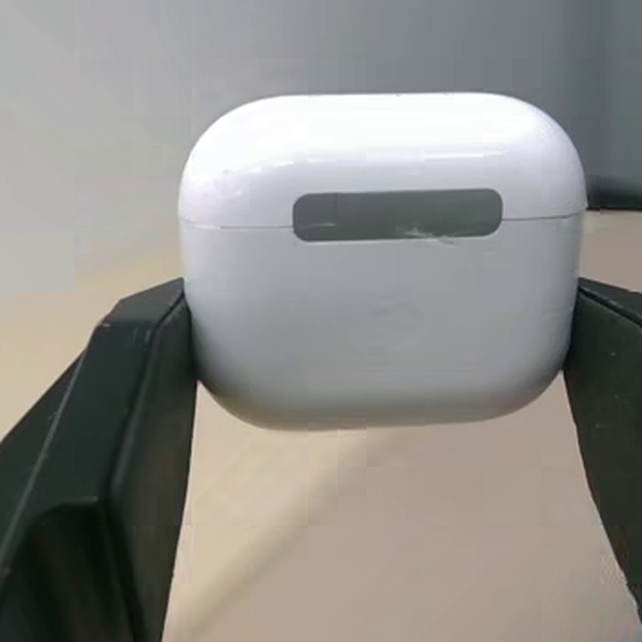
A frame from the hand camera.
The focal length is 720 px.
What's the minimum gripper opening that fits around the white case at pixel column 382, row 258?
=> Approx. 4.8 cm.
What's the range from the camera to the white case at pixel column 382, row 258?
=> Approx. 8.5 cm.
